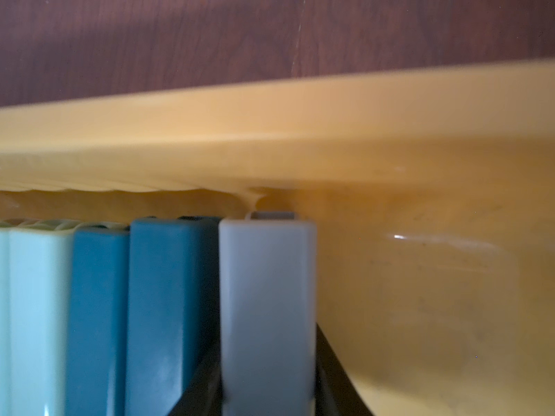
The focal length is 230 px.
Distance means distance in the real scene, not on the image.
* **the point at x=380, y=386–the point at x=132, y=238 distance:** 0.11 meters.
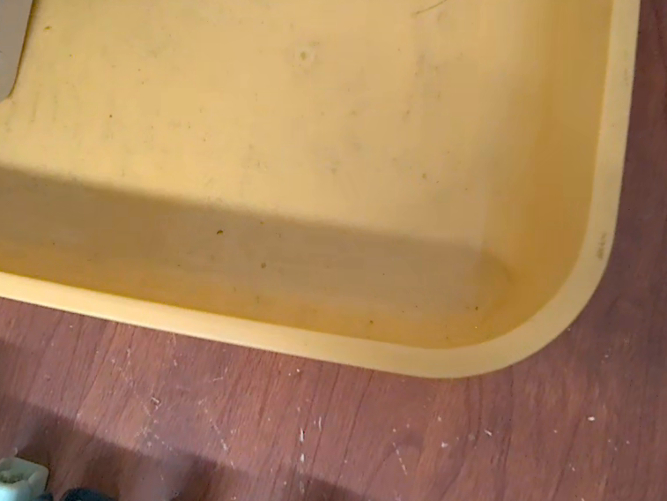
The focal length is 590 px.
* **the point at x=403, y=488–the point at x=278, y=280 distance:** 0.09 meters.
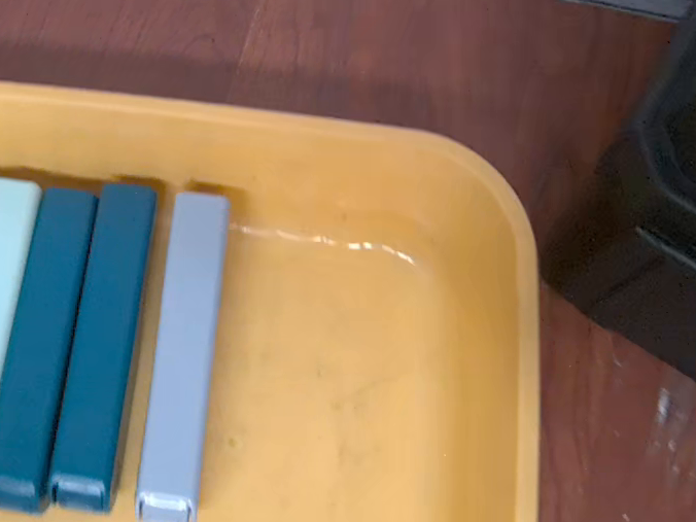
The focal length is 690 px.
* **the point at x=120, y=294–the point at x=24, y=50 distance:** 0.17 meters.
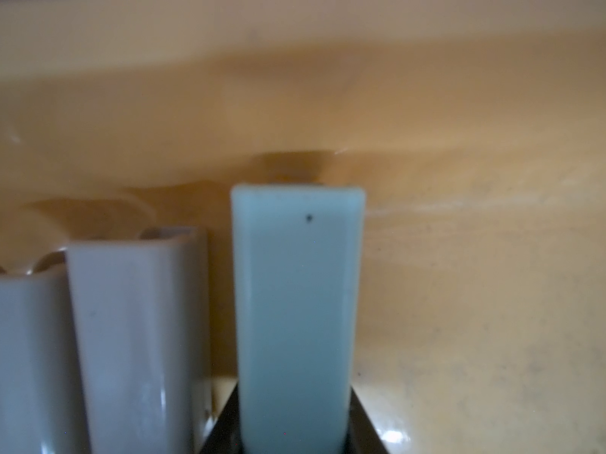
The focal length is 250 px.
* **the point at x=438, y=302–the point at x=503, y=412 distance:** 0.05 meters.
